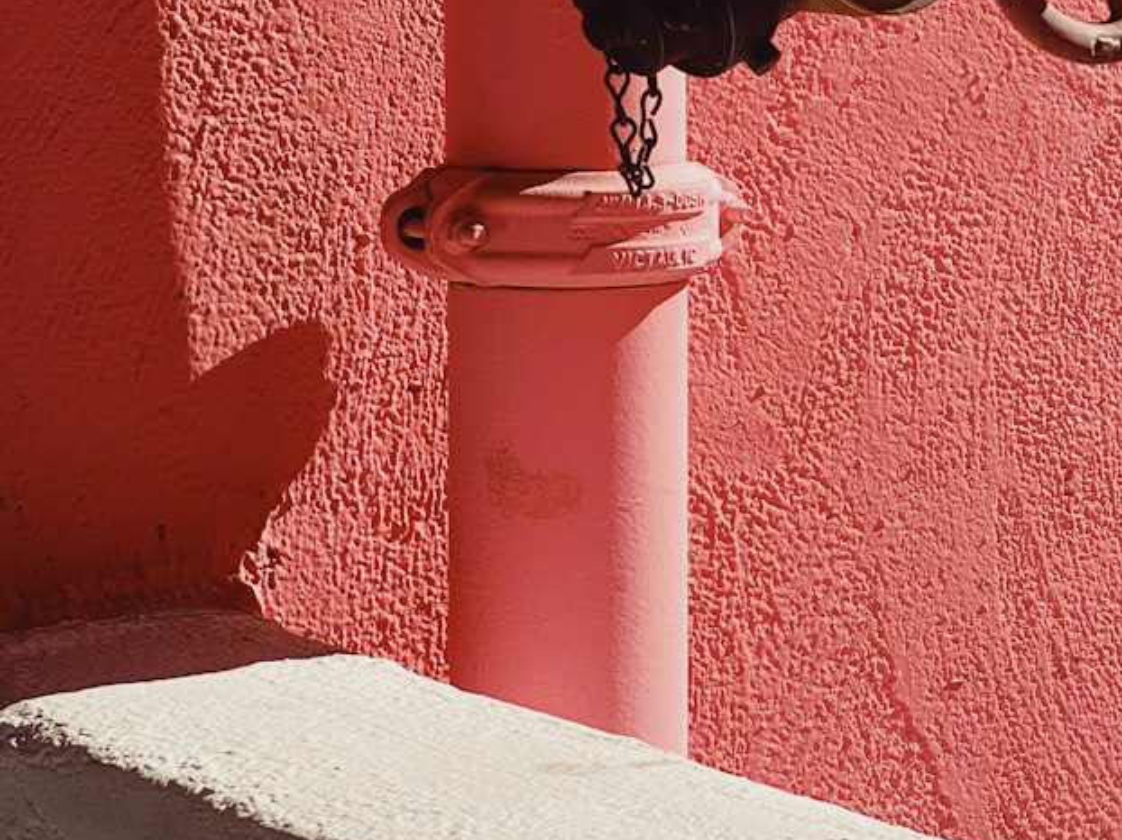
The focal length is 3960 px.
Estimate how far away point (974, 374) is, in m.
2.316
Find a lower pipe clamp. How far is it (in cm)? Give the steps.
Pixel: (560, 229)
Edge pixels: (383, 229), (740, 220)
Size in pixels = sqrt((740 - 383)^2 + (229 - 220)^2) = 357 px
Physical size ≈ 16.6 cm
Distance from the camera = focal length * physical size / size in pixels = 3960 * 16.6 / 357 = 184.1 cm
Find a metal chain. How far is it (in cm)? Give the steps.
Pixel: (634, 127)
Edge pixels: (623, 63), (635, 204)
Size in pixels = sqrt((635 - 623)^2 + (204 - 63)^2) = 142 px
Physical size ≈ 6.5 cm
Distance from the camera = focal length * physical size / size in pixels = 3960 * 6.5 / 142 = 181.3 cm
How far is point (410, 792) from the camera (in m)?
1.598
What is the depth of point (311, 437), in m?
1.931
